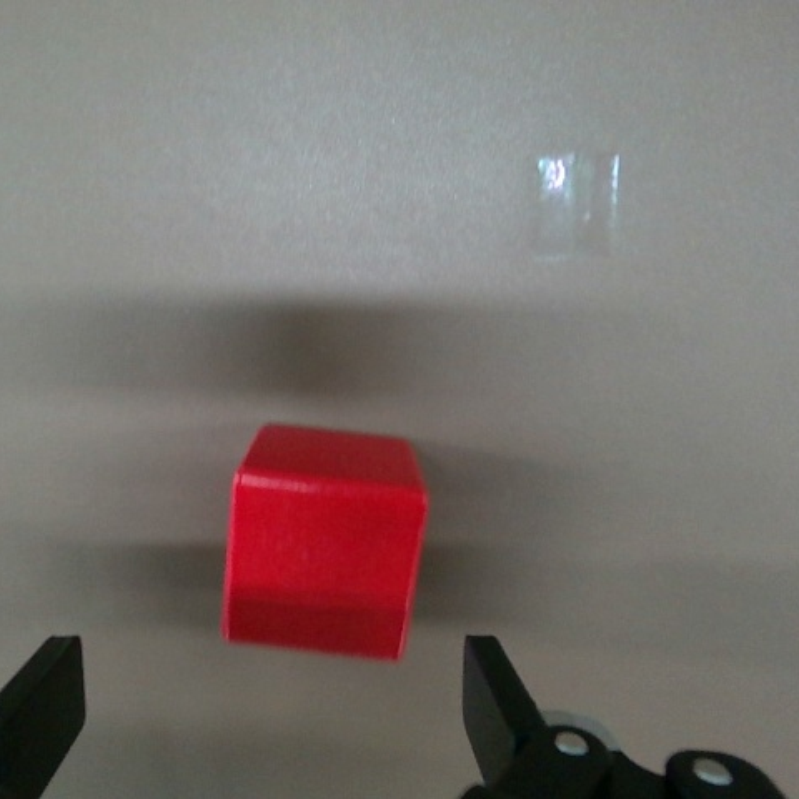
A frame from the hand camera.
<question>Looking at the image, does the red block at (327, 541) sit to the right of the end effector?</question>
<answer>yes</answer>
